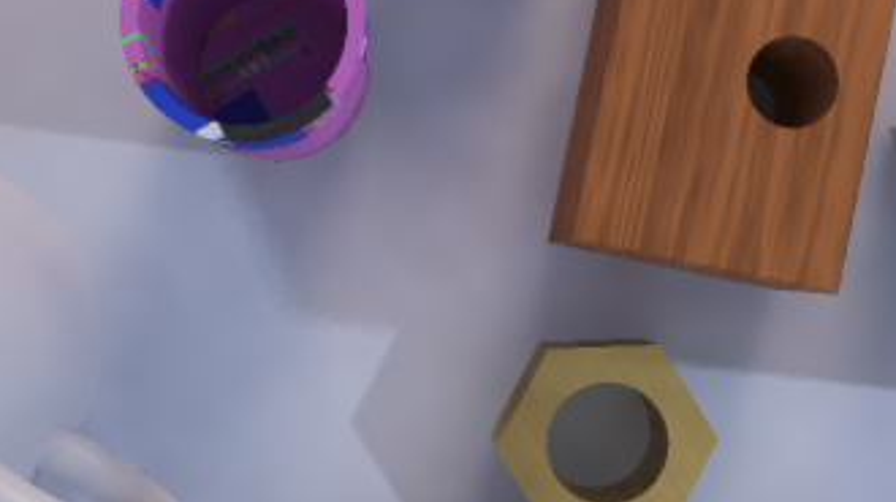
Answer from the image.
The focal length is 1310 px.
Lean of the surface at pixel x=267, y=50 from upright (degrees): 90
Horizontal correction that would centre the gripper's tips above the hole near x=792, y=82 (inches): 3.4
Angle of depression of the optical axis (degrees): 88
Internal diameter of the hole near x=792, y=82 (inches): 0.7
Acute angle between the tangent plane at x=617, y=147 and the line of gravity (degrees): 90
